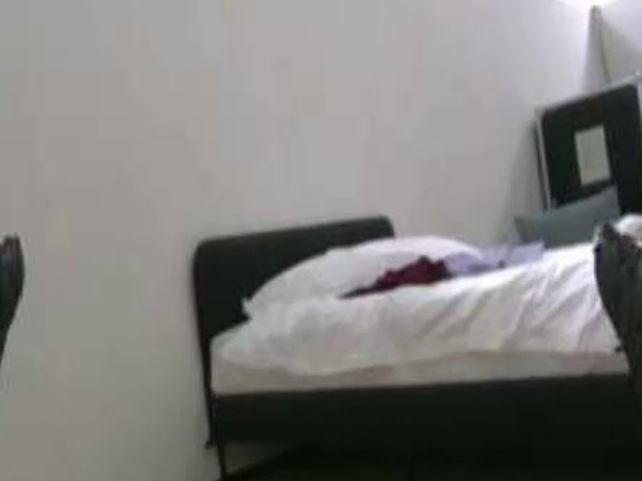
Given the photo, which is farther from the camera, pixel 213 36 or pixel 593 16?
pixel 593 16

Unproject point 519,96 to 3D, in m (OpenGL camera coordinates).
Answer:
(1.456, 0.801, -5.405)

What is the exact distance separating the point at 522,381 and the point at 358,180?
1.957m

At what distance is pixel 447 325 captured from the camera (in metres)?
2.208

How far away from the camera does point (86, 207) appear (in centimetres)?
263.1

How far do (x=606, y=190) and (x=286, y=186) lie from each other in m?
2.529

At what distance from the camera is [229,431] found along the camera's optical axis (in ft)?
9.479

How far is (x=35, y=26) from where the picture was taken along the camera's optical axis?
2.572 metres

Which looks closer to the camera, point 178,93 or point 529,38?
point 178,93

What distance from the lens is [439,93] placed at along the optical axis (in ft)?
15.075

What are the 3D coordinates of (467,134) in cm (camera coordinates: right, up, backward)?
(95.3, 52.6, -477.8)

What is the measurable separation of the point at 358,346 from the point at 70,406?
1.049m

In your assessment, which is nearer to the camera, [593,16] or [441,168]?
[441,168]

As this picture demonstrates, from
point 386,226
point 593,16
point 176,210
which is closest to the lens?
point 176,210

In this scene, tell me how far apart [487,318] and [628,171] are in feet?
11.161

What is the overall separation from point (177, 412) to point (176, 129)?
90.2cm

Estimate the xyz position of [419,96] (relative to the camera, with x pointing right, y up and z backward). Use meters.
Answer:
(0.593, 0.663, -4.425)

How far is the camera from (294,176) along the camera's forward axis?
3518mm

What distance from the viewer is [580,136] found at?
531.9 cm

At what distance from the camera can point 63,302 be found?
2509mm

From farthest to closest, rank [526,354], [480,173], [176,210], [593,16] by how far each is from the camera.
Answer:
[593,16] → [480,173] → [176,210] → [526,354]

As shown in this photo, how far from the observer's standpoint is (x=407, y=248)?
3063mm

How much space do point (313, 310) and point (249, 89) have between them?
1.065 meters
